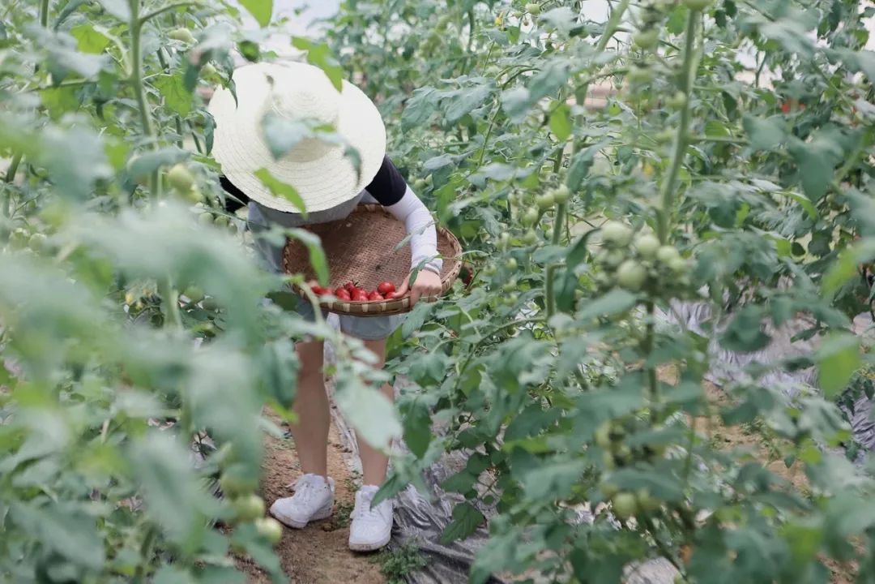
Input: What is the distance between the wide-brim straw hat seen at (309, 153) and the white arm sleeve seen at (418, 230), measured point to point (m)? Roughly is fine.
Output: Approx. 0.3 m.
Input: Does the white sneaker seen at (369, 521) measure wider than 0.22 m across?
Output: No.
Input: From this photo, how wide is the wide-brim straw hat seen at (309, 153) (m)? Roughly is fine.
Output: Approx. 0.4 m.
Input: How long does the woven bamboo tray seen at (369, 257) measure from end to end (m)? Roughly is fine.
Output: Approx. 0.5 m.
